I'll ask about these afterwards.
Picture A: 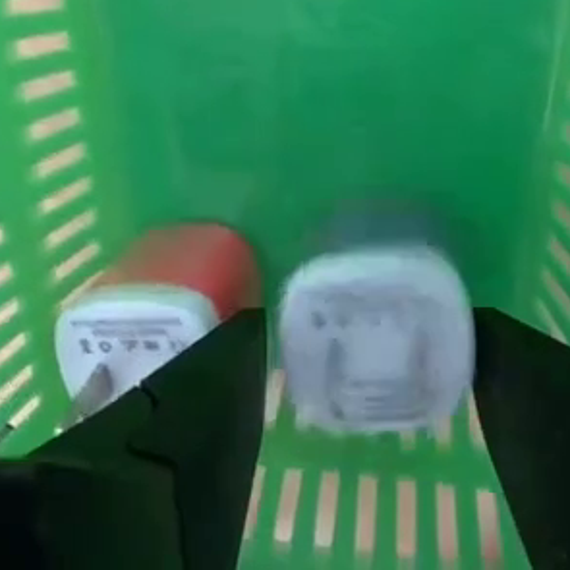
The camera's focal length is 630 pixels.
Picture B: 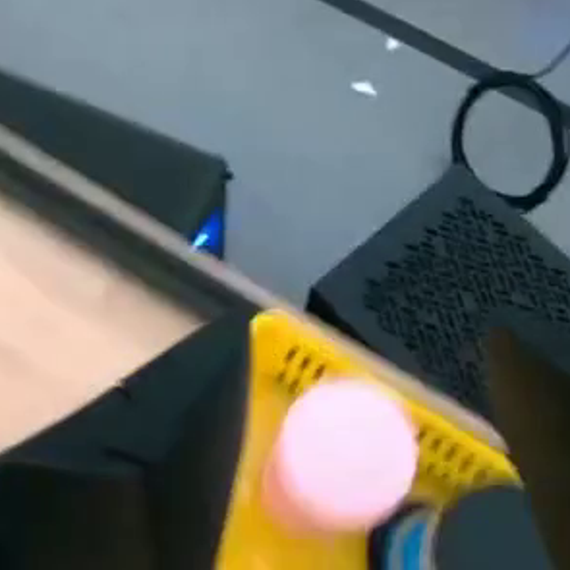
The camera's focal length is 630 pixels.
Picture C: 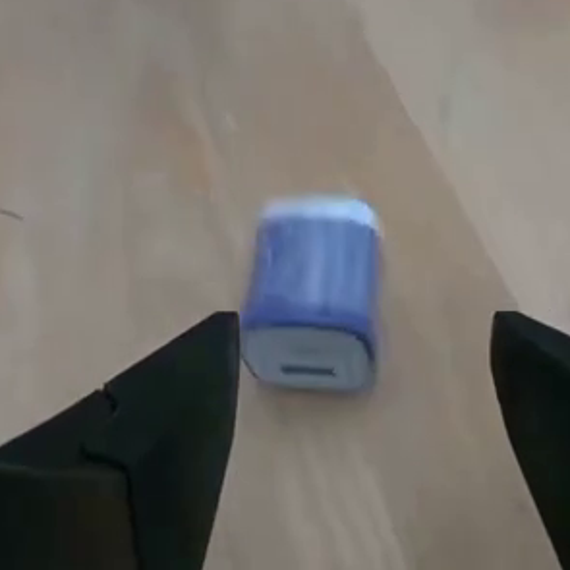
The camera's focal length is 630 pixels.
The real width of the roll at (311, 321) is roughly 27 mm.
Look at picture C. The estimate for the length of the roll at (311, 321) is 43 mm.
